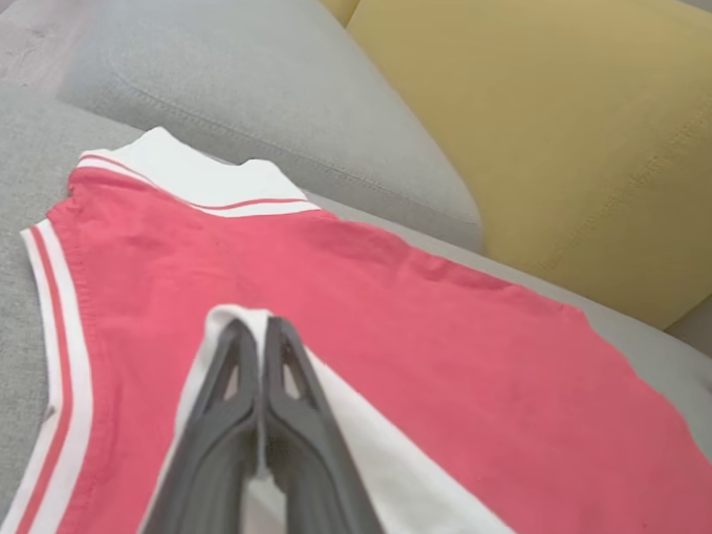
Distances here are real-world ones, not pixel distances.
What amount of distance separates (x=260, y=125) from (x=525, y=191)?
40.4 cm

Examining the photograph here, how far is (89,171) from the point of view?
240 millimetres

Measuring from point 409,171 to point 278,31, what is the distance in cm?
34.1

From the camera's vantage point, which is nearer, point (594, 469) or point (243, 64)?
point (594, 469)

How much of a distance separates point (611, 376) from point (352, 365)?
0.242 metres

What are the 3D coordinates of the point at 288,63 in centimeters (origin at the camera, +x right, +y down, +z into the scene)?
(-9.1, -27.4, 69.5)

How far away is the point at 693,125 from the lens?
2.105 feet

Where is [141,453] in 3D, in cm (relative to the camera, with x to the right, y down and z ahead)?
(-7.1, 6.3, 16.0)

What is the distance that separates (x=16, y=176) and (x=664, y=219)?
710 mm

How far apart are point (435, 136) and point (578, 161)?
0.323m

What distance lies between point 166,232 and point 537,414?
0.736 feet

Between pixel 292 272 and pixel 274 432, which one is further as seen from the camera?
pixel 292 272

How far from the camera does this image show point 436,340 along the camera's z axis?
1.022 feet

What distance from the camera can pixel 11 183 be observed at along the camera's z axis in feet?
0.740

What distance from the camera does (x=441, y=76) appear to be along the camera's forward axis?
1035 mm

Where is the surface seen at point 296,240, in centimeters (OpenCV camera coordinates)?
(-3.6, -1.6, 30.4)

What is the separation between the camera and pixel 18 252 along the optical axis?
194 millimetres

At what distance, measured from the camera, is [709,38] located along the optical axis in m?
0.667

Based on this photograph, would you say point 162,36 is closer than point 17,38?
Yes

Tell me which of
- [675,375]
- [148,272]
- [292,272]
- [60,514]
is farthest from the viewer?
[675,375]

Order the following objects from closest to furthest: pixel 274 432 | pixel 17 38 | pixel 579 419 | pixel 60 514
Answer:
pixel 274 432, pixel 60 514, pixel 579 419, pixel 17 38

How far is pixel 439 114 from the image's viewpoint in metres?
1.006

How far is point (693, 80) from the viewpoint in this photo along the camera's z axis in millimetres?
647
